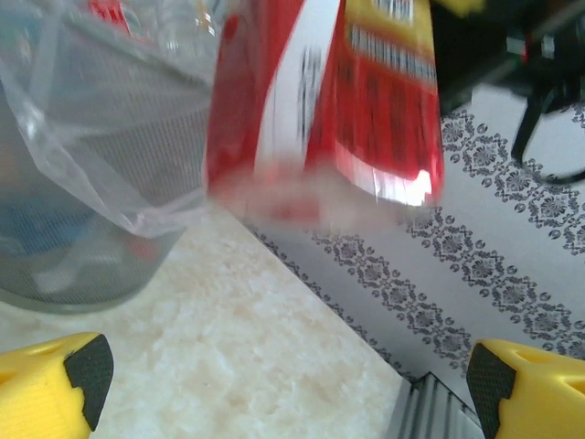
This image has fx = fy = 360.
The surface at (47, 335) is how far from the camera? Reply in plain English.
The depth of the surface at (47, 335) is 33.7 centimetres.
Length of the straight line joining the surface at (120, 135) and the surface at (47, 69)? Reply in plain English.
In the real scene, the surface at (120, 135) and the surface at (47, 69) are separated by 5.2 centimetres, point to point.
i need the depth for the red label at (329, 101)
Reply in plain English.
From the viewpoint of this photo, the red label at (329, 101) is 9.1 centimetres away.
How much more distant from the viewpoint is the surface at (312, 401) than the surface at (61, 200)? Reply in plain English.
Behind the surface at (61, 200), at a greater camera distance, sits the surface at (312, 401), by 18.2 centimetres.
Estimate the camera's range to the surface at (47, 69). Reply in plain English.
From the viewpoint of this photo, the surface at (47, 69) is 20.4 centimetres away.
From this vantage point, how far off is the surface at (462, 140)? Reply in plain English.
The surface at (462, 140) lies at roughly 54.7 centimetres from the camera.
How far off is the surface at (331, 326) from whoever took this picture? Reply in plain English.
The distance from the camera to the surface at (331, 326) is 58.6 centimetres.
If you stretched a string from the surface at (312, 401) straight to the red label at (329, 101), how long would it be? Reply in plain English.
Going straight from the surface at (312, 401) to the red label at (329, 101) covers 44.0 centimetres.
